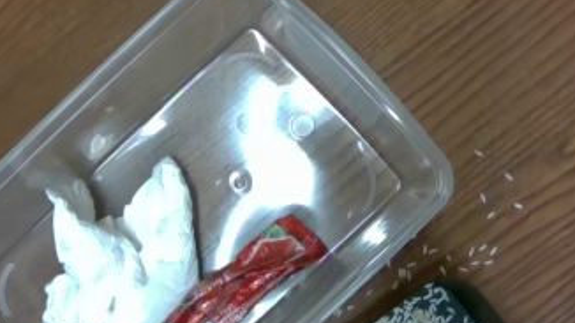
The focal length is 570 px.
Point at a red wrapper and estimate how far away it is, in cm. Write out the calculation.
Position in the image: (286, 249)
Edge pixels: (213, 274), (245, 312)
Apparent size = sqrt((245 - 213)^2 + (312 - 274)^2) = 50 px
Actual size: about 3.2 cm
Distance = focal length * actual size / apparent size = 570 * 3.2 / 50 = 36.5 cm
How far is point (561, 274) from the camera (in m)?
0.389
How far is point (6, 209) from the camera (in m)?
0.363
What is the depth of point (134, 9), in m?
0.440
